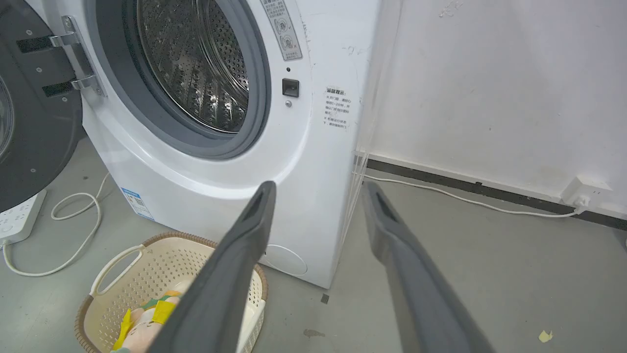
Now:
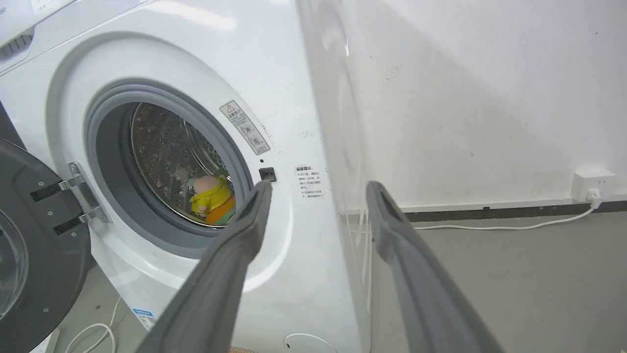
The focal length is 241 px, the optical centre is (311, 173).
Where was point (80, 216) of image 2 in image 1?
[72, 82]
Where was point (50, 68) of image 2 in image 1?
out of view
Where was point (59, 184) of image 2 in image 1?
[50, 38]
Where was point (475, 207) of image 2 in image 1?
[468, 179]
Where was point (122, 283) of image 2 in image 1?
[112, 160]
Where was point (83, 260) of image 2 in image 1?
[74, 129]
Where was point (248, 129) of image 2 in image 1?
[282, 25]
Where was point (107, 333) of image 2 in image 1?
[93, 203]
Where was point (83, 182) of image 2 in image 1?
[78, 43]
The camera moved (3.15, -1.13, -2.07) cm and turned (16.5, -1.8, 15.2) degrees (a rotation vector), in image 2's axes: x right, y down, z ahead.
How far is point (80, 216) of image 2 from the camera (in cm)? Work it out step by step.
In image 1: (72, 82)
Lens distortion: too large to triangulate
Estimated depth ~ 46.6 cm
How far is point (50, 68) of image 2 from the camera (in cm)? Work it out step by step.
In image 1: out of view, so can't triangulate
Estimated depth ~ 35.5 cm
